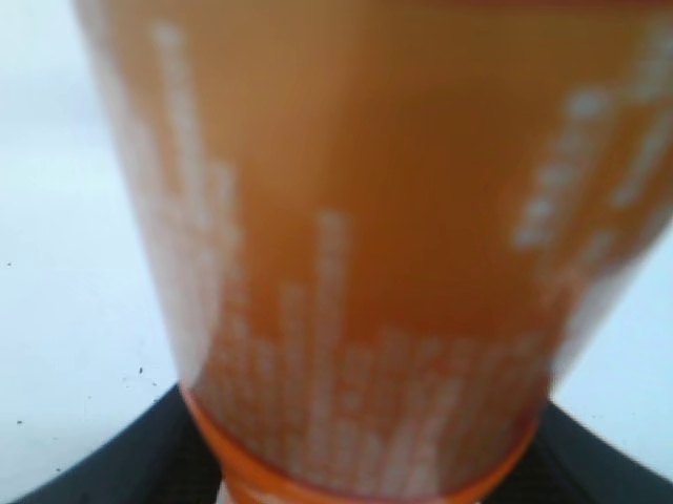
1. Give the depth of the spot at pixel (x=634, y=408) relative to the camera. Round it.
0.20 metres.
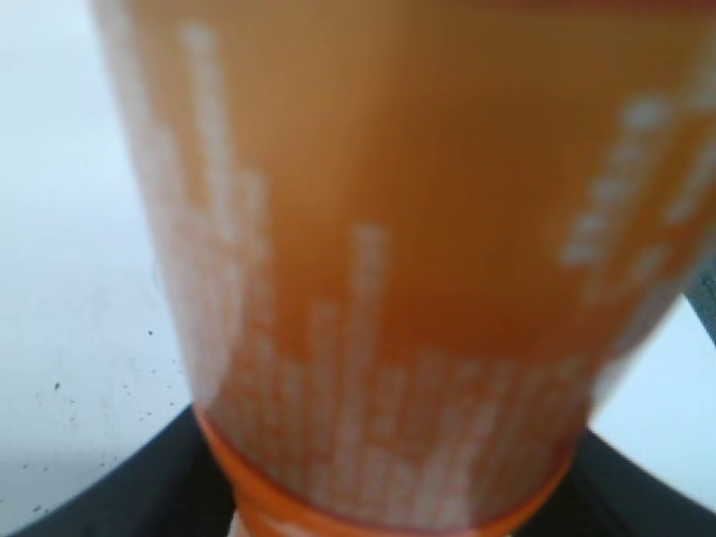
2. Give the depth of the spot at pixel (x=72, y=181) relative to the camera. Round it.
0.24 metres.
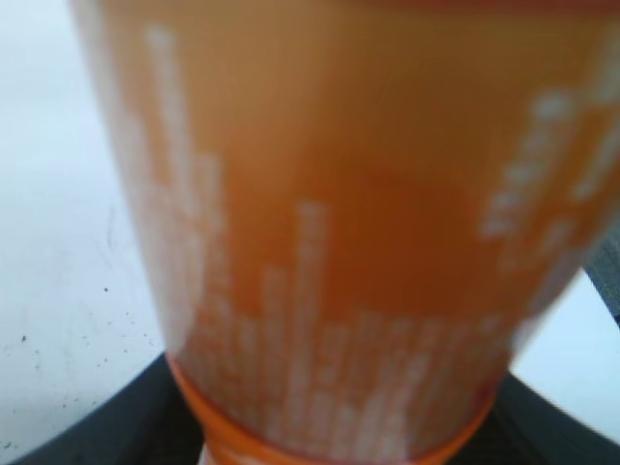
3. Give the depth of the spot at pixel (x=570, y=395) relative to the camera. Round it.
0.20 metres.
